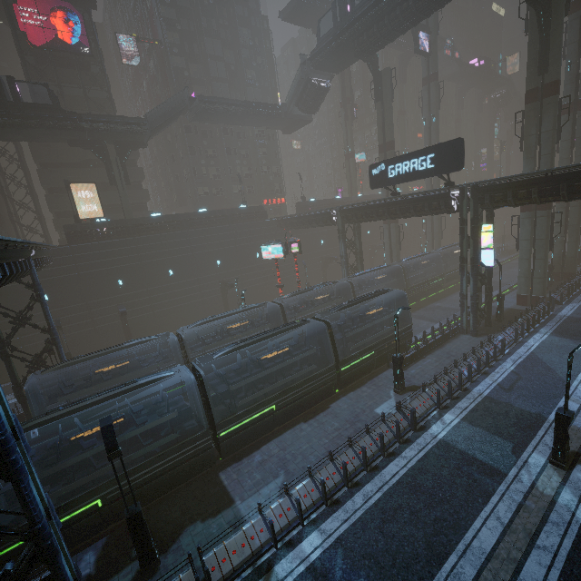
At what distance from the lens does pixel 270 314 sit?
83.9ft

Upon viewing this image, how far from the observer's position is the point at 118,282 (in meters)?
32.4

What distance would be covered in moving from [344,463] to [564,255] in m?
37.8

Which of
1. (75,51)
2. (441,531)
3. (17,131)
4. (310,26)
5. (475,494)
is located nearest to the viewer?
(441,531)

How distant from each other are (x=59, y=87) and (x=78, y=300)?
2592cm

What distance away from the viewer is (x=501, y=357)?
20438mm

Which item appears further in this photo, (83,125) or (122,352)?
(83,125)

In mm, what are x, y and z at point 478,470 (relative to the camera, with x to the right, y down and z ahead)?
(7948, 7604, 12258)

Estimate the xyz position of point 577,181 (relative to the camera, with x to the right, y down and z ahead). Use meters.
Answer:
(16.77, -6.38, 16.95)

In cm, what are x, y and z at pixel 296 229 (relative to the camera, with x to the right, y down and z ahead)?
(83, -863, 4091)

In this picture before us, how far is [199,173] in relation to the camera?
4541 cm

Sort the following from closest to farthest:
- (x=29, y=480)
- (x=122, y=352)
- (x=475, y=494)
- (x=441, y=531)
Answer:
1. (x=29, y=480)
2. (x=441, y=531)
3. (x=475, y=494)
4. (x=122, y=352)

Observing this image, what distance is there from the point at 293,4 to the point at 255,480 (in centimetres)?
5738

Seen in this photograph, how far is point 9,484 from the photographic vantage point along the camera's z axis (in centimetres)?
1088

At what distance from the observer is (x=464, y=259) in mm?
23016

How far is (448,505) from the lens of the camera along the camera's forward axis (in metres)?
11.0

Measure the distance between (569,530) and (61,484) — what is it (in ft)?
63.0

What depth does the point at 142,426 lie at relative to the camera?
13.0 m

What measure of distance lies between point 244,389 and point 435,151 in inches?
800

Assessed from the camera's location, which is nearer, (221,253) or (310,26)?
(221,253)

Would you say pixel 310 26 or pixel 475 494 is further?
pixel 310 26

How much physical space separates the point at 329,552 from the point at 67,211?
46275 mm

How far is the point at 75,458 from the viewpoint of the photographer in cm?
1116
